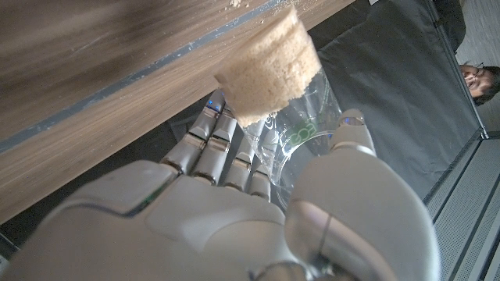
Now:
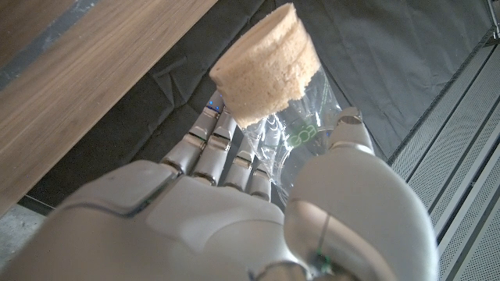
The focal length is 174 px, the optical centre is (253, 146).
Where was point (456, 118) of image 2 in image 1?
[453, 203]
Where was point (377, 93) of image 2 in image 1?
hidden
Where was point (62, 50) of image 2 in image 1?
[99, 108]
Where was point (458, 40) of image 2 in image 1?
[450, 135]
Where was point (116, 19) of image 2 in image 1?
[156, 85]
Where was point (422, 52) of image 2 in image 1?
[419, 141]
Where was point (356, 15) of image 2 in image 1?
[361, 101]
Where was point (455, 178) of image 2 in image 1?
[460, 272]
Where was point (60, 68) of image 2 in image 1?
[90, 121]
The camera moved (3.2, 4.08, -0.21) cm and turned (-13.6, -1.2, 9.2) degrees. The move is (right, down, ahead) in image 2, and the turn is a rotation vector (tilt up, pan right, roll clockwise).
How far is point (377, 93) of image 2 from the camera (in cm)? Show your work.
In image 1: hidden, so can't triangulate
Depth ≈ 69.9 cm
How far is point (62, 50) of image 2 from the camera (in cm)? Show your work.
In image 1: (99, 108)
Lens distortion: small, but non-square pixels can throw off triangulation
Depth ≈ 19.3 cm
